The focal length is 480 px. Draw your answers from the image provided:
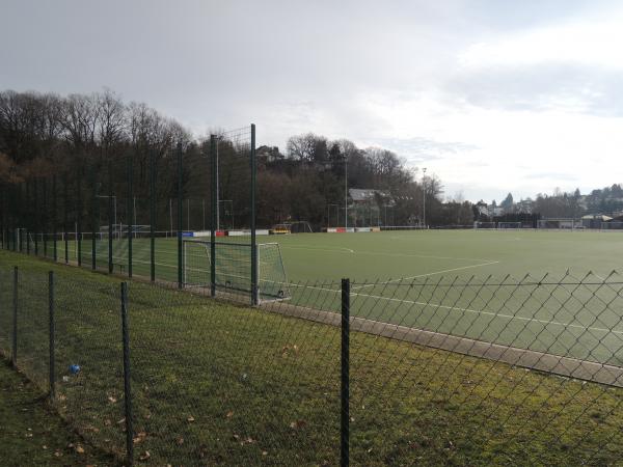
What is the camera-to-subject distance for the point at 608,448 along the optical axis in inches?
150

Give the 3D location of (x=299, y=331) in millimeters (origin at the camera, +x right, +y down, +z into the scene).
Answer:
(-192, 1581, 7805)

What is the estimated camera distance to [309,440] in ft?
13.2

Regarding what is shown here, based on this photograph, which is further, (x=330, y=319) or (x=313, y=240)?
(x=313, y=240)

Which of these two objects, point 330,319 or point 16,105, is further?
point 16,105

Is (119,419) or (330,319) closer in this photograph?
(119,419)

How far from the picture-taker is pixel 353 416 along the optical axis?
445 cm

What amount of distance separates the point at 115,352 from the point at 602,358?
21.9 ft

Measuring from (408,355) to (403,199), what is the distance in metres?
72.1

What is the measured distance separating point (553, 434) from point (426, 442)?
1109 millimetres

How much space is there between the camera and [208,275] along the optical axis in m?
13.2

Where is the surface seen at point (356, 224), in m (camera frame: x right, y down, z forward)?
(6.22, -1.21, 66.69)

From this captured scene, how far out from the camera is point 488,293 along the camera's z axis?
12023 mm

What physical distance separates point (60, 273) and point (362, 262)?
11607mm

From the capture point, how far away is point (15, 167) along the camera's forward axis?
50.3 metres

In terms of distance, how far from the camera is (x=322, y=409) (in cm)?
463

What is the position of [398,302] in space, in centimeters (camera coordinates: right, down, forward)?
(193, 154, 1078)

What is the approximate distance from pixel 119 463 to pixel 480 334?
585cm

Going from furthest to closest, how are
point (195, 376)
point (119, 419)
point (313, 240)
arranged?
point (313, 240) > point (195, 376) > point (119, 419)

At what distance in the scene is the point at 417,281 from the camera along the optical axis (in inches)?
595

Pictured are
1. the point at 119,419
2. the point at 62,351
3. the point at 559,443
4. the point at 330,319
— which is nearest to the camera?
the point at 559,443

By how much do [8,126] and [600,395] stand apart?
6759 centimetres

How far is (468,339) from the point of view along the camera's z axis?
7.23 metres
